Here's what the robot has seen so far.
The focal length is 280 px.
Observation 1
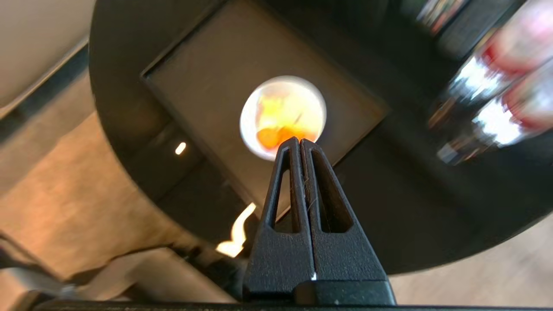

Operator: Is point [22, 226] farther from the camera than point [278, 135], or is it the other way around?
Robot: Point [22, 226], I'd say.
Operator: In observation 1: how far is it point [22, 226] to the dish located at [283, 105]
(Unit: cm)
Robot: About 122.9 centimetres apart.
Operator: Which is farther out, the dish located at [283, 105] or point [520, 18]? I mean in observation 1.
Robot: That would be the dish located at [283, 105].
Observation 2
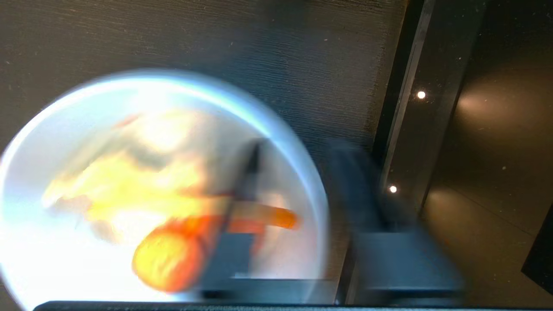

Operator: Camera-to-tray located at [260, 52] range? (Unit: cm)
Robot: The camera is 13.7 centimetres from the tray located at [260, 52].
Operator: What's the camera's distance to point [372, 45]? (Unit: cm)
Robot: Approximately 13.7 centimetres.
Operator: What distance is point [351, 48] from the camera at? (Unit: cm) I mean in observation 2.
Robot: It's roughly 13.7 centimetres from the lens.
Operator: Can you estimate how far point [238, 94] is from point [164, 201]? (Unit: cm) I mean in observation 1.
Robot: About 21.4 centimetres, straight-line.
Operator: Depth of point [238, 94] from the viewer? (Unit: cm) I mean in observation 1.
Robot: Approximately 46.0 centimetres.
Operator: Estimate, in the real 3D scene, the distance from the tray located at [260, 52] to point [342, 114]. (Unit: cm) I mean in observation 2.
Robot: About 5.3 centimetres, straight-line.
